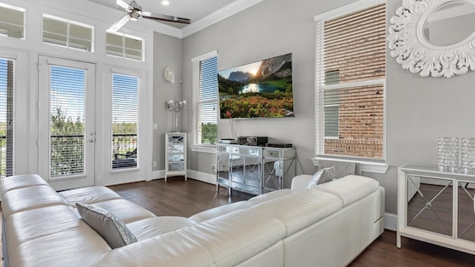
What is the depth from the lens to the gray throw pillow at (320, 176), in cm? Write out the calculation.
Opposite edges: (307, 185), (333, 175)
Actual span across the line of sight ≈ 29.3 cm
Span in pixels = sqrt((333 - 307)^2 + (185 - 175)^2) = 28 px
Focal length ≈ 270 px
Depth = focal length * actual span / span in pixels = 270 * 29.3 / 28 = 282.5 cm
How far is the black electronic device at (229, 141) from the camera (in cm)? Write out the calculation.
Opposite edges: (218, 141), (237, 141)
Actual span across the line of sight ≈ 31.0 cm
Span in pixels = 237 - 218 = 19 px
Depth = focal length * actual span / span in pixels = 270 * 31.0 / 19 = 440.5 cm
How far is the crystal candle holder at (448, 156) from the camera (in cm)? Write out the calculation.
Opposite edges: (448, 137), (448, 172)
Actual span across the line of sight ≈ 30.3 cm
Span in pixels = 172 - 137 = 35 px
Depth = focal length * actual span / span in pixels = 270 * 30.3 / 35 = 233.7 cm
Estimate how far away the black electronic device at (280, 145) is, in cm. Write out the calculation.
Opposite edges: (266, 144), (293, 145)
Actual span across the line of sight ≈ 37.1 cm
Span in pixels = sqrt((293 - 266)^2 + (145 - 144)^2) = 27 px
Depth = focal length * actual span / span in pixels = 270 * 37.1 / 27 = 371.0 cm
